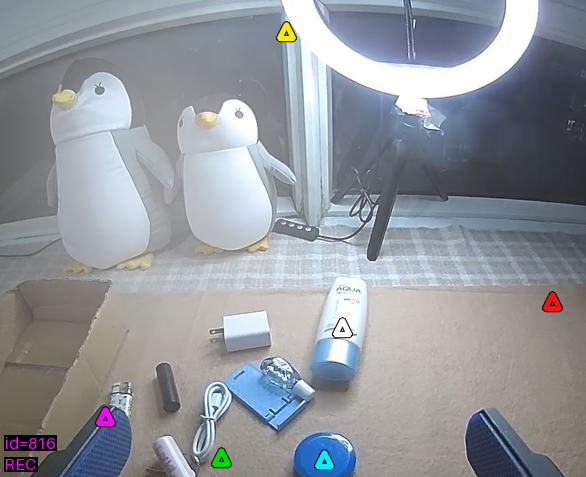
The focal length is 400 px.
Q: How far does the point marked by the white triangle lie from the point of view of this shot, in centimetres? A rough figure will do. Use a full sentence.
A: The z-distance from the camera to the point marked by the white triangle is 38 cm.
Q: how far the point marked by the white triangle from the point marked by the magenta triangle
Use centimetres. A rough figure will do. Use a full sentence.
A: distance from the point marked by the white triangle to the point marked by the magenta triangle is roughly 31 cm
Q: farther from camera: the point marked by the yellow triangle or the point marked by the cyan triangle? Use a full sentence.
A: Of the point marked by the yellow triangle and the point marked by the cyan triangle, the more distant from the viewpoint is the point marked by the yellow triangle.
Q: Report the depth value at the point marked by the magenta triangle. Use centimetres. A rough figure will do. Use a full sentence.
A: The point marked by the magenta triangle is at a depth of 9 cm.
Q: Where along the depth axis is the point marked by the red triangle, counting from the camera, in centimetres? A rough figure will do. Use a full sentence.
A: From where the picture was taken, the point marked by the red triangle is about 43 cm away.
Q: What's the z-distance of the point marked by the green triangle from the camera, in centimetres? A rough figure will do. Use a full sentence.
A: Looking through the camera, the point marked by the green triangle is about 29 cm away.
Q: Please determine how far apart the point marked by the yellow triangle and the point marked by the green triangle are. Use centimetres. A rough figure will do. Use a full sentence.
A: The point marked by the green triangle lies at a distance from the point marked by the yellow triangle of about 49 cm.
